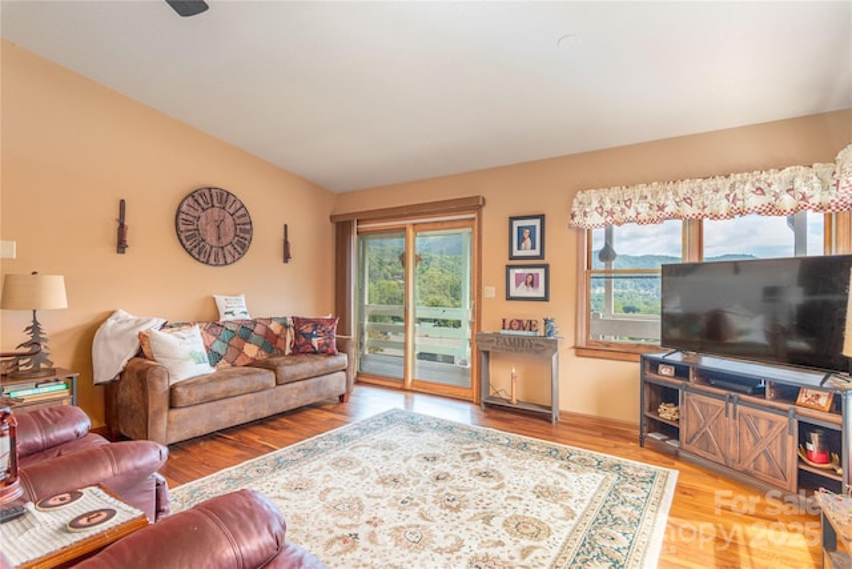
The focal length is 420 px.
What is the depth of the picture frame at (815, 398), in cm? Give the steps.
Endpoints: (797, 395), (832, 403)
Actual span ~ 20.5 cm
Span in the image = sqrt((832 - 797)**2 + (403 - 395)**2) = 36 px
Distance = focal length * actual span / span in the image = 420 * 20.5 / 36 = 239.2 cm
